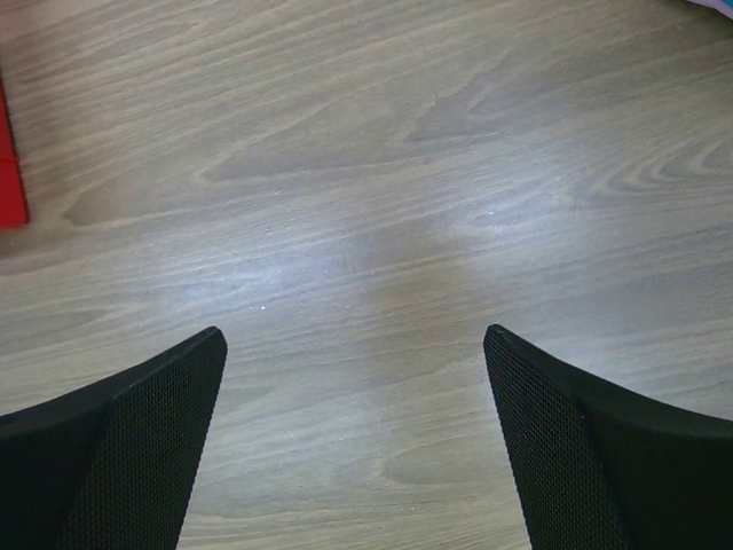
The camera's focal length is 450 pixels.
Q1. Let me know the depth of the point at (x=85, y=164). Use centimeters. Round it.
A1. The depth is 30 cm.

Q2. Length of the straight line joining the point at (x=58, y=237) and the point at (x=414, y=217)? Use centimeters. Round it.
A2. My estimate is 25 cm.

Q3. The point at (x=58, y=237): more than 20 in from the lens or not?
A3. No

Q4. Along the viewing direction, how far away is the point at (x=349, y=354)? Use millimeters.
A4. 284 mm.

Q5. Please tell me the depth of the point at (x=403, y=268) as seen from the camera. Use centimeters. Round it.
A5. Depth: 28 cm.

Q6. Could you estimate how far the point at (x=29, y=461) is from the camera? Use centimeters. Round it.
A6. 7 cm from the camera.

